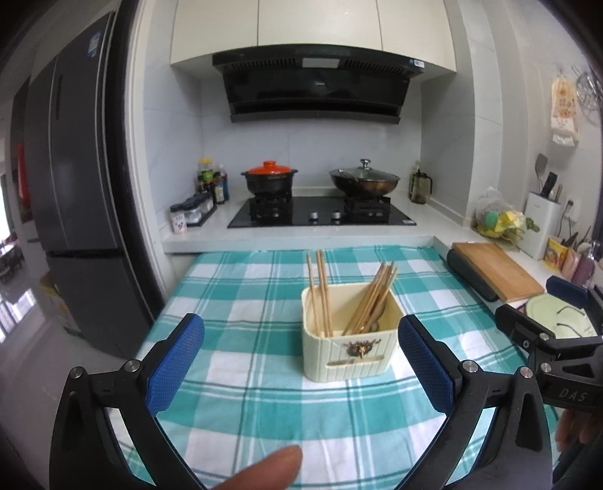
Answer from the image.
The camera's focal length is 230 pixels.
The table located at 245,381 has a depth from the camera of 14.1 inches.
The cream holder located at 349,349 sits 12.3 inches from the camera.
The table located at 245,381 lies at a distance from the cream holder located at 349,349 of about 7.7 inches.
